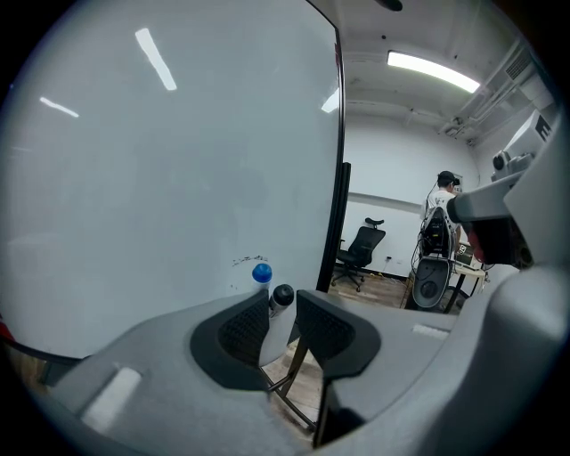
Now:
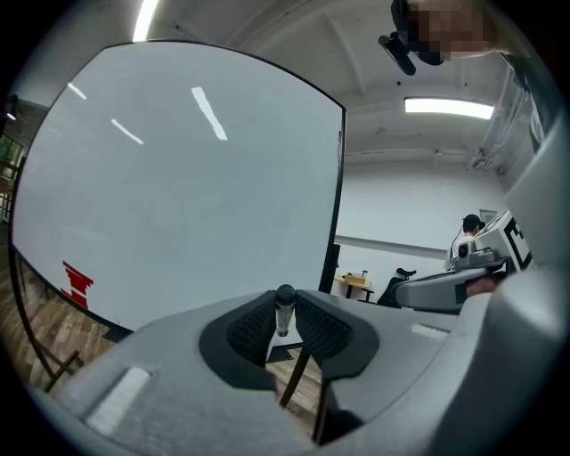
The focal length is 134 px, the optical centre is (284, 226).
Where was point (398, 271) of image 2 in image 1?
[366, 220]
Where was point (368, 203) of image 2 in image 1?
hidden
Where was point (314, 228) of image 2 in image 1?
[322, 134]
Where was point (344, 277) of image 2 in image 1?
hidden
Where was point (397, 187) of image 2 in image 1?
[368, 140]
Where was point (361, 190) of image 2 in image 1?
hidden
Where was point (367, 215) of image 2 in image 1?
hidden
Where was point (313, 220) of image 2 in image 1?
[319, 122]
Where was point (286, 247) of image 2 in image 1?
[287, 152]
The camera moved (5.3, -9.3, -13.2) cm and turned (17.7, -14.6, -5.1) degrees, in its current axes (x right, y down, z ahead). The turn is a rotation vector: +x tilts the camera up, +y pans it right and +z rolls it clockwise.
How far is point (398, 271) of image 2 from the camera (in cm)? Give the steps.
Match in image 1: (366, 220)
Lens distortion: too large to triangulate
Estimated depth ≈ 183.2 cm
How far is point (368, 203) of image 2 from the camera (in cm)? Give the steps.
Match in image 1: hidden, so can't triangulate
Estimated depth ≈ 240.8 cm
